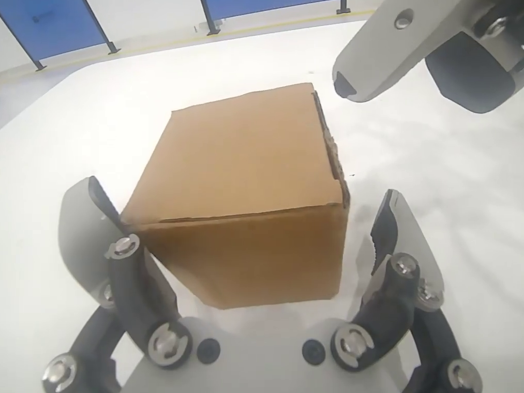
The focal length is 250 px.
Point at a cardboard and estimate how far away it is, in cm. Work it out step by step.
Location: (239, 200)
Opposite edges: (129, 225), (345, 185)
Size in pixels = √((345 − 129)² + (225 − 185)²) = 220 px
True size ≈ 7.6 cm
Depth = focal length × true size / size in pixels = 250 × 7.6 / 220 = 8.6 cm
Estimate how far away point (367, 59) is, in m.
0.08
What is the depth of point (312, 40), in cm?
39.2
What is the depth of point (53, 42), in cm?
324.7
